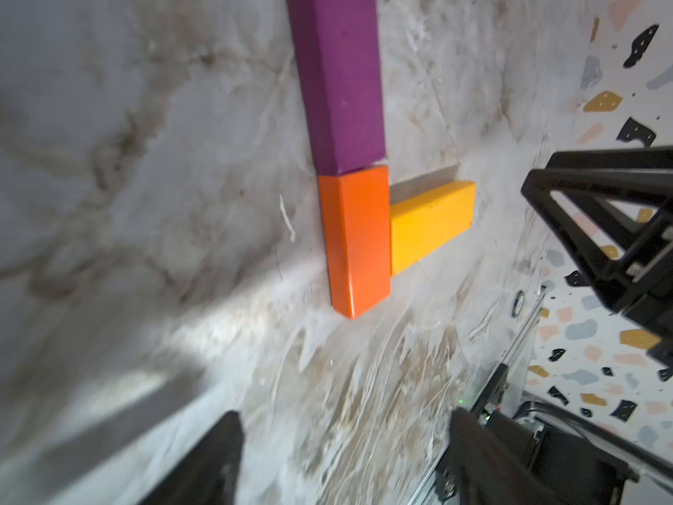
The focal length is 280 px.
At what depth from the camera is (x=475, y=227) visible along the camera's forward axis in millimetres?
238

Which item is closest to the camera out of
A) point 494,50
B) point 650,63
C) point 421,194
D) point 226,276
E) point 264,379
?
point 226,276

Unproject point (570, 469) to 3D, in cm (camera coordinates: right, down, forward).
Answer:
(25.2, 21.9, 28.9)

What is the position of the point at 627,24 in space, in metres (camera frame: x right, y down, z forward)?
(0.382, -0.280, 0.369)

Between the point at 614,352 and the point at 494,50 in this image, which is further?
the point at 614,352

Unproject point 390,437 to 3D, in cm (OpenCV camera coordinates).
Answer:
(4.3, 13.4, 21.4)

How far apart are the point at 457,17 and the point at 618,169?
0.117m

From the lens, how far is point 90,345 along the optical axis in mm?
76

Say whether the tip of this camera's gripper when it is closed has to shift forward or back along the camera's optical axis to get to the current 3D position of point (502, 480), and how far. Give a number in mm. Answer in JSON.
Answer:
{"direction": "back", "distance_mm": 33}

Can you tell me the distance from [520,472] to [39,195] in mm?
123

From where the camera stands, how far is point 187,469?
0.069m

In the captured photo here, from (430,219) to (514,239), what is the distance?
234mm

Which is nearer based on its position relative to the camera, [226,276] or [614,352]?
[226,276]

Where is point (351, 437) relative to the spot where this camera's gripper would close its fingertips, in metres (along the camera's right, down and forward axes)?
(0.007, 0.056, 0.081)

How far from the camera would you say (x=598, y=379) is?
53.2cm

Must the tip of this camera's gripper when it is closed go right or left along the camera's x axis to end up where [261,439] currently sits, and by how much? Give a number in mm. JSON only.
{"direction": "left", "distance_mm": 36}

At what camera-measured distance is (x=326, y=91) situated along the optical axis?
0.094 meters

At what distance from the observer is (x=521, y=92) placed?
0.242 m

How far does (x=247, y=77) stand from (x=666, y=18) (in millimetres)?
551

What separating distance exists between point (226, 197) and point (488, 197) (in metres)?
0.226

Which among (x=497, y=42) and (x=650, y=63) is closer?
(x=497, y=42)

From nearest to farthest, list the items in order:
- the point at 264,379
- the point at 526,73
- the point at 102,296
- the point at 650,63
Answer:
the point at 102,296
the point at 264,379
the point at 526,73
the point at 650,63

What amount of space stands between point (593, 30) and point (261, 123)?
21.02 inches

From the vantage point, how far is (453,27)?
6.10 inches

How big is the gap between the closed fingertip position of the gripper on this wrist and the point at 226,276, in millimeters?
61

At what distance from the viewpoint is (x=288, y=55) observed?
0.096 m

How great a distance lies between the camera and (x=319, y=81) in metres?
0.094
